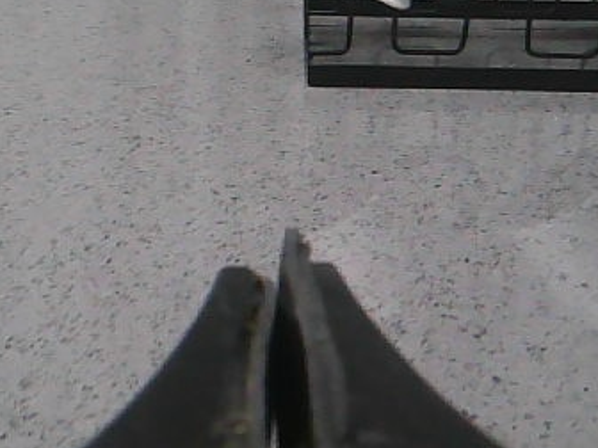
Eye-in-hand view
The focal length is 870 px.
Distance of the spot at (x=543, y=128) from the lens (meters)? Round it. Around 0.48 meters.
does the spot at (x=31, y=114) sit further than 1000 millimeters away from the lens no
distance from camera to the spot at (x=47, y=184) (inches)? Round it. 16 inches.
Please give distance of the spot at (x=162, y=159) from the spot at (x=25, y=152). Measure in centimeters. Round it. It's about 7 centimeters.
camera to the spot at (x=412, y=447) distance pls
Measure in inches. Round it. The spot at (x=412, y=447) sits about 3 inches away.
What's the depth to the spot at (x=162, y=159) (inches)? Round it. Estimated at 17 inches.
